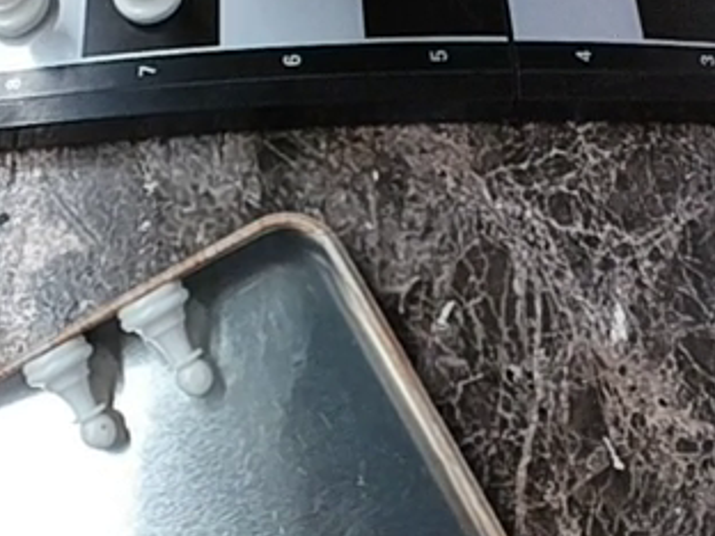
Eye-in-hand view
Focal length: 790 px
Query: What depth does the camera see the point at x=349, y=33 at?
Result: 16.7 centimetres
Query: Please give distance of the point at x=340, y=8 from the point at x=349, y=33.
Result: 0.7 centimetres
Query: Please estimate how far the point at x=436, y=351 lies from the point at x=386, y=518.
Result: 3.8 centimetres
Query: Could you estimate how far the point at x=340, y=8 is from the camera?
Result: 16.8 centimetres
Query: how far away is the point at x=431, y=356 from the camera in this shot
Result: 17.1 centimetres
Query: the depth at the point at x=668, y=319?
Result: 17.4 centimetres
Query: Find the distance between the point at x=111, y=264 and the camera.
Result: 17.2 centimetres
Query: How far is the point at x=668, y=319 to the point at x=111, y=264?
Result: 12.9 centimetres
